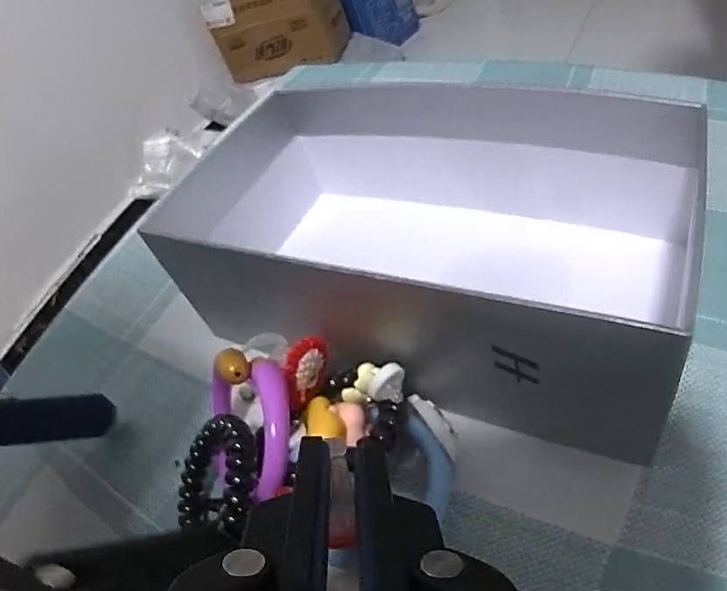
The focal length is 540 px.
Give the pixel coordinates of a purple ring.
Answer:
(273, 408)

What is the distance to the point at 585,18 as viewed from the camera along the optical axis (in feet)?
4.000

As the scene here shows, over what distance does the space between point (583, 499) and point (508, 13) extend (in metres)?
1.504

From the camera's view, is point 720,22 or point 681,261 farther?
point 720,22

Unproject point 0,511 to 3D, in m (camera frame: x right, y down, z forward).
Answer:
(-0.168, 0.099, 0.195)

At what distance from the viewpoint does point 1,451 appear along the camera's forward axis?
0.220 m

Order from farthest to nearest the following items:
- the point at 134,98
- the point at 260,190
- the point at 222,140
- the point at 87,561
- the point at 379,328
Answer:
the point at 134,98 > the point at 260,190 > the point at 222,140 > the point at 379,328 > the point at 87,561

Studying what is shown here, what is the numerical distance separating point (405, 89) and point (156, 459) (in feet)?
0.570

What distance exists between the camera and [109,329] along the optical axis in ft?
0.838

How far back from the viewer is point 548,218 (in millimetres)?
211

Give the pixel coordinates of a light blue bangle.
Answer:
[440, 461]

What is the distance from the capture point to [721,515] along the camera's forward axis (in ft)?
0.393

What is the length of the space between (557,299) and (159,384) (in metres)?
0.165

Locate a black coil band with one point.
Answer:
[207, 461]

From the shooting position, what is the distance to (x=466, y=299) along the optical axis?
12.2cm

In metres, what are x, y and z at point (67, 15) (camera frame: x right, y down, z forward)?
(-0.581, -0.566, 0.858)

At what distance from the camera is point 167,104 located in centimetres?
111.9

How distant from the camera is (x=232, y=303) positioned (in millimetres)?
191

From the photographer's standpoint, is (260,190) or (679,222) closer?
(679,222)

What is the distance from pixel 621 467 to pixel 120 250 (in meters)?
0.281
